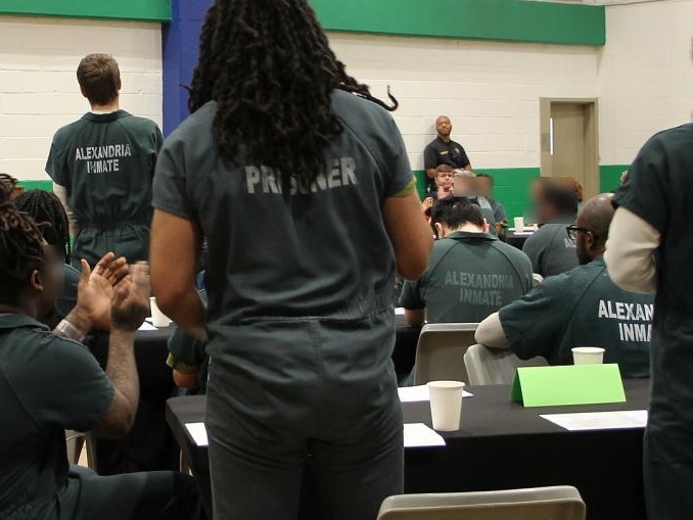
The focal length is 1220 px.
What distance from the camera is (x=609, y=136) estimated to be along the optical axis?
13922mm

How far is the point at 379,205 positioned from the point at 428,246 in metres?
0.14

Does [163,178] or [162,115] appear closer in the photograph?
[163,178]

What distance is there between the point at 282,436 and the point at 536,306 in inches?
53.1

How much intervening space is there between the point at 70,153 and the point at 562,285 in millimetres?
2228

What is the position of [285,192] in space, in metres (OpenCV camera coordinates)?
(-0.10, -0.11, 1.99)

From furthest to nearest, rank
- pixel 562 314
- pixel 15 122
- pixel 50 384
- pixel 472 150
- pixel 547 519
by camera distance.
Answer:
1. pixel 472 150
2. pixel 15 122
3. pixel 562 314
4. pixel 50 384
5. pixel 547 519

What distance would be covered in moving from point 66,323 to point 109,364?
20cm

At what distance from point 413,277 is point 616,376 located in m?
0.81

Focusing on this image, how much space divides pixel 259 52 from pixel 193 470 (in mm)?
870

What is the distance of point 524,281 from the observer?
4166mm

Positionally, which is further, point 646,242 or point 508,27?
point 508,27

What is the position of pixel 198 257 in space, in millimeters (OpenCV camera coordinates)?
(-253, -3, 2087)

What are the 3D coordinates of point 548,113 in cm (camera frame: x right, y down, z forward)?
(221, -160, 1341)

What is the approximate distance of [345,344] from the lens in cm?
197

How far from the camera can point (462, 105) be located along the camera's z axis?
494 inches

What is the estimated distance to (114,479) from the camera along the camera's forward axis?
2.42 meters

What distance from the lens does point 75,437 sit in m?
3.47

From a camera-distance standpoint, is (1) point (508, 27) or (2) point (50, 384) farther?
(1) point (508, 27)

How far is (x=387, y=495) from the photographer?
6.77 ft

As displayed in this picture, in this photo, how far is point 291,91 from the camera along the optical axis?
78.5 inches

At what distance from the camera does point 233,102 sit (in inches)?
78.3

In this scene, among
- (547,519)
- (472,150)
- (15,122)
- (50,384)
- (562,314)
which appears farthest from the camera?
(472,150)
